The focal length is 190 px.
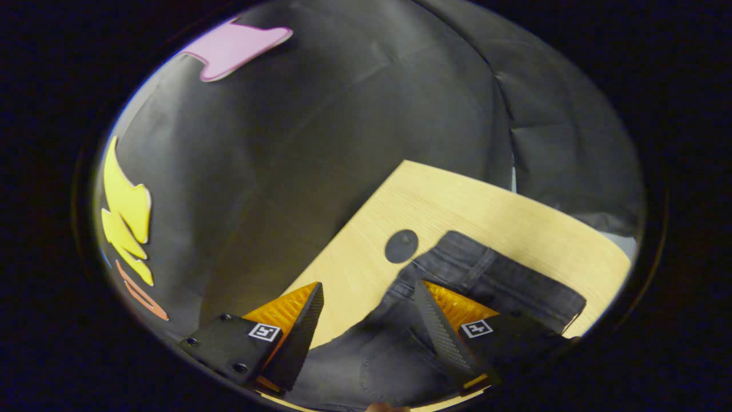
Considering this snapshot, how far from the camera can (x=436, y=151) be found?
33.0 centimetres

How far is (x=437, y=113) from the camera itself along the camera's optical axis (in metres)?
0.278

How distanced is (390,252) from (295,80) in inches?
11.57

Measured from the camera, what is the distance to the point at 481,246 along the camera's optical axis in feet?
0.494

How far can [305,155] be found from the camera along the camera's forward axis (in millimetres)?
239

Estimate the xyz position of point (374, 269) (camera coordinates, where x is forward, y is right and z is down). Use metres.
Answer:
(0.229, 0.010, 0.089)

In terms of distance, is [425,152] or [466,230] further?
[425,152]

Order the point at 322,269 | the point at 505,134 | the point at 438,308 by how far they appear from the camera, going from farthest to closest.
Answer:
the point at 505,134
the point at 322,269
the point at 438,308

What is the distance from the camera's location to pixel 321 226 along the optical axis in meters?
0.323

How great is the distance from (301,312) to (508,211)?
21.0cm

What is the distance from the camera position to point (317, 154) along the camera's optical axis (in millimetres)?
249

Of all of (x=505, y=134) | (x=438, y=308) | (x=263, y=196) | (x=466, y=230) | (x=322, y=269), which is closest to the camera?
(x=438, y=308)

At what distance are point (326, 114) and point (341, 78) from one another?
0.231 ft

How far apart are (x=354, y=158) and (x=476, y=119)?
0.271m

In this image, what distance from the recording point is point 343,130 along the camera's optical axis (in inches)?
9.84

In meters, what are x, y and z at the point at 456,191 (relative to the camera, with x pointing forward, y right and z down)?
(0.217, 0.117, -0.029)

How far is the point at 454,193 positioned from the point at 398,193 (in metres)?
0.099

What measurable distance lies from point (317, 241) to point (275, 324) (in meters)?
0.268

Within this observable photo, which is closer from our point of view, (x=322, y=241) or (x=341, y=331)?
(x=341, y=331)

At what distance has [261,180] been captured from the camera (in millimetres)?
219

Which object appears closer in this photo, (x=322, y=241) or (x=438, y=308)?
(x=438, y=308)

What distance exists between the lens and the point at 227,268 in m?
0.243

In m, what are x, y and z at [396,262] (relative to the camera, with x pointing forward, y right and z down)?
(0.212, 0.036, 0.072)
